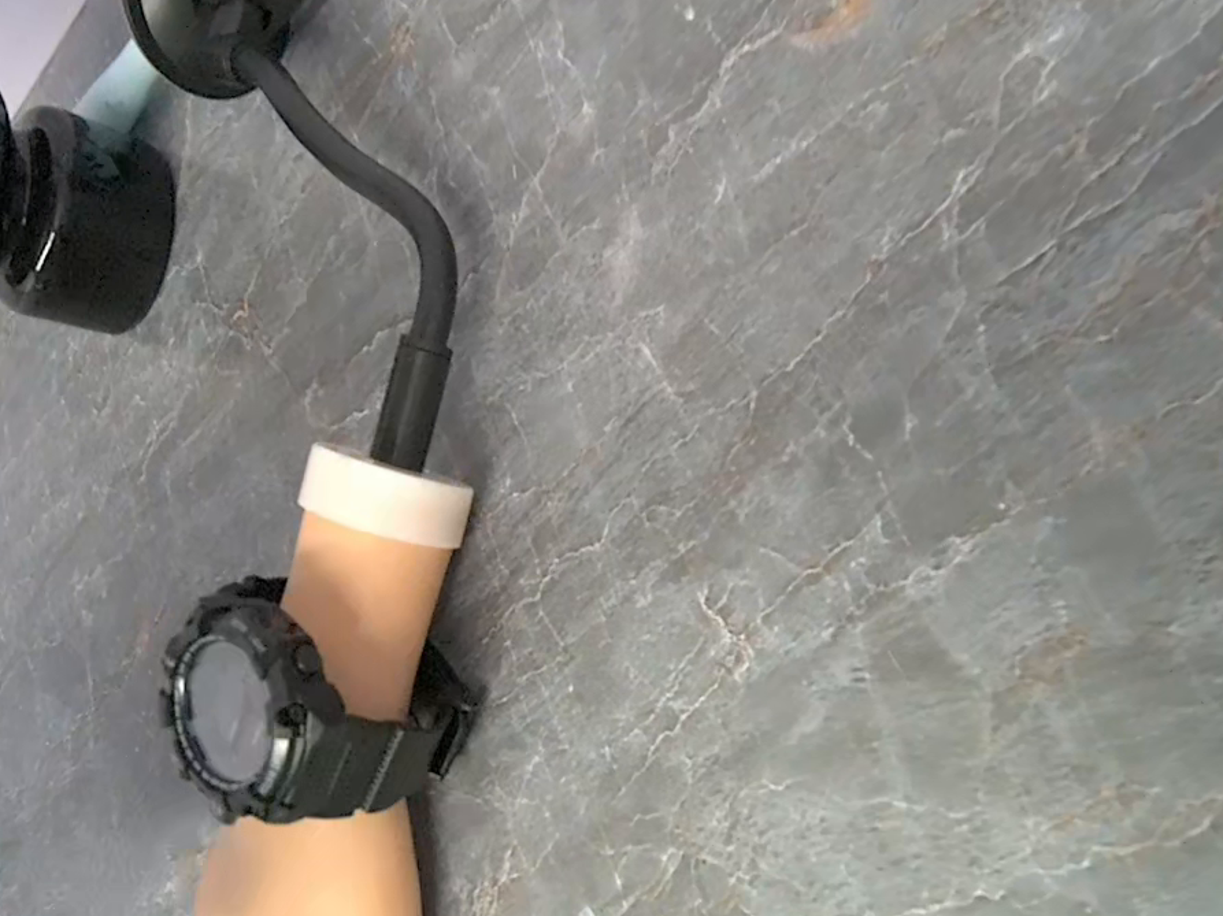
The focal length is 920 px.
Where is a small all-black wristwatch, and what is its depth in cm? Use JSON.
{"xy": [280, 755], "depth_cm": 23.7}
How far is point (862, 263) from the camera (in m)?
0.215
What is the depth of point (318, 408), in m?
0.348
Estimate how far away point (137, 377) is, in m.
0.453
